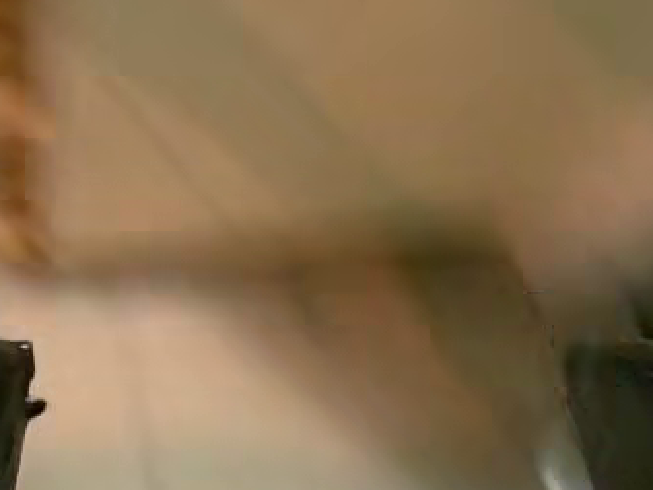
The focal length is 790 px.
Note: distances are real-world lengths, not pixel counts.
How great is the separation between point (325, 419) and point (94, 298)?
0.266 m

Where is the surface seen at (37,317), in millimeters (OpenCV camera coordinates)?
(-291, 73, 767)

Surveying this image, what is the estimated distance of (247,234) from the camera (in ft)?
2.590

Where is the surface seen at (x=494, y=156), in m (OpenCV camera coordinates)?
(0.159, -0.084, 0.782)

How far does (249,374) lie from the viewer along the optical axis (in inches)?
31.24

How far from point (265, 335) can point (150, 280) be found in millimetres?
133

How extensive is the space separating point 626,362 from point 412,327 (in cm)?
79.5

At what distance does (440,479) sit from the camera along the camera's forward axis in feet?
2.653

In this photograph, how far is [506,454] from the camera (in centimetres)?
84.4

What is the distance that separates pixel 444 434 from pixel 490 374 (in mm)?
95

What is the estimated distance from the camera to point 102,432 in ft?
2.391

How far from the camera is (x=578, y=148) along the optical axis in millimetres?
803

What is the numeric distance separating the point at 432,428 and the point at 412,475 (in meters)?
0.055

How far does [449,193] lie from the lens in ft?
2.660

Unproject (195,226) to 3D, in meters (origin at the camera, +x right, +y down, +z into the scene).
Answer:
(-0.127, -0.017, 0.753)

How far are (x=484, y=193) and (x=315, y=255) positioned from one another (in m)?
0.188

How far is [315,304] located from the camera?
0.854 m

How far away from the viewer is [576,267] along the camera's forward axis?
101.5 cm
